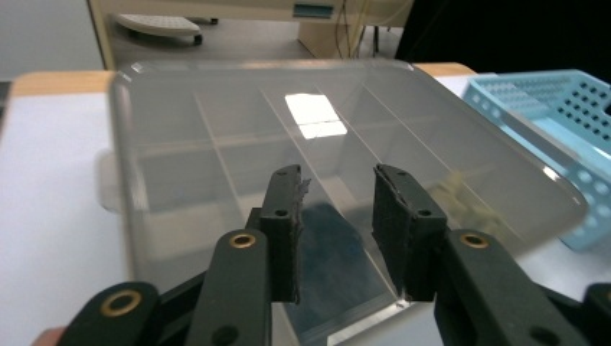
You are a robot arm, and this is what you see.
1. Distance of point <265, 248> from the lens?
a) 0.117 metres
b) 0.069 metres
b) 0.069 metres
2. For the basket at <554, 108> and point <46, 309>, which is farther from the camera?
a) point <46, 309>
b) the basket at <554, 108>
b) the basket at <554, 108>
3. what is distance of point <20, 38> to the camera
a) 0.523 metres
b) 1.048 metres
c) 0.741 metres
d) 1.484 metres
b) 1.048 metres
4. How far away from the viewer does point <549, 61> sit?
a) 2.333 metres
b) 1.096 metres
c) 0.515 metres
b) 1.096 metres
5. Point <310, 121> is how far from the camera?
a) 0.123 metres
b) 0.262 metres
b) 0.262 metres
6. Is point <336, 208> or is point <525, 189> the farther one from the camera?
a) point <336, 208>
b) point <525, 189>
b) point <525, 189>
